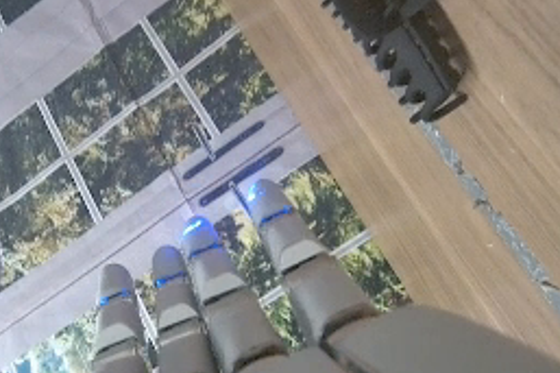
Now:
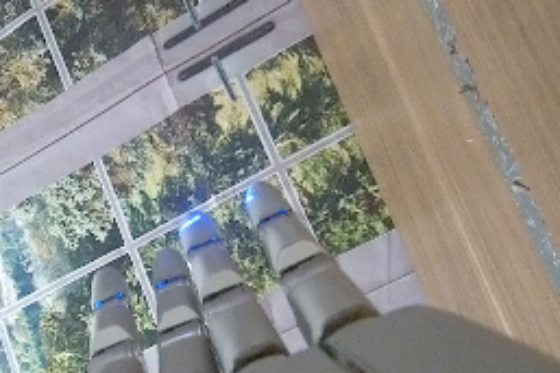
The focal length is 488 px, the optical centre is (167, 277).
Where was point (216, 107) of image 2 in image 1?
[238, 227]
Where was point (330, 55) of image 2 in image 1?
[337, 170]
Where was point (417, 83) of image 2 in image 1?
[429, 197]
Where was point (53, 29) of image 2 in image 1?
[82, 172]
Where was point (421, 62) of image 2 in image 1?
[430, 179]
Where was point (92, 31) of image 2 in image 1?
[117, 171]
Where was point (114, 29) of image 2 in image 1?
[137, 167]
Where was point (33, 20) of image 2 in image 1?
[63, 167]
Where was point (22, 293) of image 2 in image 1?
out of view
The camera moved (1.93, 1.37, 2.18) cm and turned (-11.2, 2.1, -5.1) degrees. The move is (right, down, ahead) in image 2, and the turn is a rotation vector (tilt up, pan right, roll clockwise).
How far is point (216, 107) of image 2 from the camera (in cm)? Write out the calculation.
In image 1: (238, 227)
Lens distortion: small, but non-square pixels can throw off triangulation
Estimated depth ≈ 58.3 cm
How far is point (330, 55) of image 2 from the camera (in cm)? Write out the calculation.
In image 1: (337, 170)
Lens distortion: small, but non-square pixels can throw off triangulation
Estimated depth ≈ 52.3 cm
